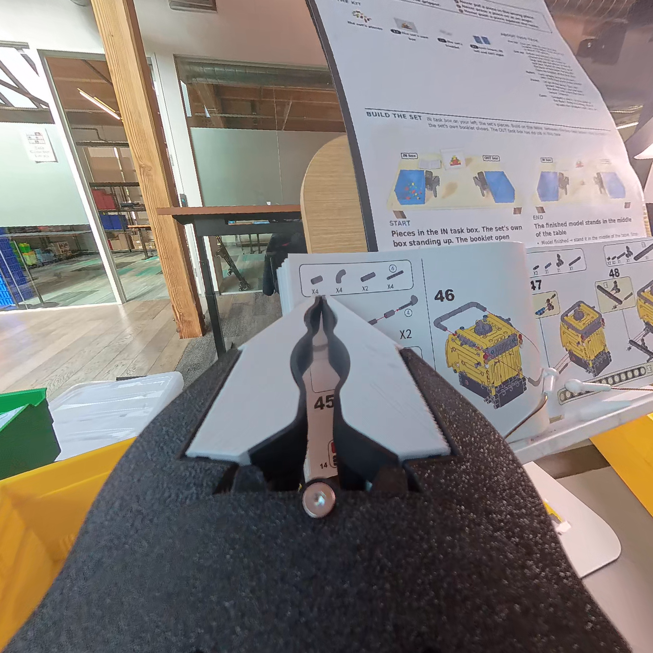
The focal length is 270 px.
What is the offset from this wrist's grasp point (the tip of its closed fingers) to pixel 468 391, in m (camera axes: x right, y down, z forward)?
(0.088, 0.055, 0.018)

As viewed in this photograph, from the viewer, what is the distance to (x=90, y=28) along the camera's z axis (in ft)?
7.96

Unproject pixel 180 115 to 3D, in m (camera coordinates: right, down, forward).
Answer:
(-1.505, -2.175, 2.823)

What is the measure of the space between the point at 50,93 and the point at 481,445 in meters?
4.23

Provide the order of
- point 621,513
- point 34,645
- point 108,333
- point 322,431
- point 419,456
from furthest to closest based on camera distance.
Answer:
1. point 108,333
2. point 621,513
3. point 322,431
4. point 419,456
5. point 34,645

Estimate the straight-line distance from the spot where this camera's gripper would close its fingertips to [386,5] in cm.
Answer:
26.6

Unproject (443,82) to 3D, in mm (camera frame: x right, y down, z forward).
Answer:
(92, -192, 215)

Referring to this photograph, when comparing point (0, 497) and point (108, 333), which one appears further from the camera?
point (108, 333)

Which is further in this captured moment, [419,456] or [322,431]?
[322,431]

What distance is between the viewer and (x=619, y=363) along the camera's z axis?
0.740ft

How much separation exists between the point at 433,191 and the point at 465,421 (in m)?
0.17

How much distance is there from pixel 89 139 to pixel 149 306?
2496mm

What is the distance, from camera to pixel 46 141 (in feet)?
8.91

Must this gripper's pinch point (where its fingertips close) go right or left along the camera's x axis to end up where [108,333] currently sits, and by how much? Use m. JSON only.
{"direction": "left", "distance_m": 2.013}

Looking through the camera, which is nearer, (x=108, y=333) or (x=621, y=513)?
(x=621, y=513)

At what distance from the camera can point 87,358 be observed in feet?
6.83

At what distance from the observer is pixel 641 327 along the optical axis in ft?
0.78

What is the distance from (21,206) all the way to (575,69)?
442.9cm

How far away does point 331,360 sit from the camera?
114 mm

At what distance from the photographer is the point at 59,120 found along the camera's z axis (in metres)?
2.63

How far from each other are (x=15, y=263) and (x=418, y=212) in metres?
5.21

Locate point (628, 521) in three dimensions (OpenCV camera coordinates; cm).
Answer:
(32.1, 20.7, 29.1)

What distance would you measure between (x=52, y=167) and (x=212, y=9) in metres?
2.20

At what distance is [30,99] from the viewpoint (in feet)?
9.00

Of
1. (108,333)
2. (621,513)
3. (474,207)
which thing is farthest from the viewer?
(108,333)

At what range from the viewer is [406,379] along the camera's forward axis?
0.09m

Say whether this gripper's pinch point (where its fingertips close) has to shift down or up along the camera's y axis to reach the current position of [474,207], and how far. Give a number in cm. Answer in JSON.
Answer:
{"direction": "up", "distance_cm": 7.3}
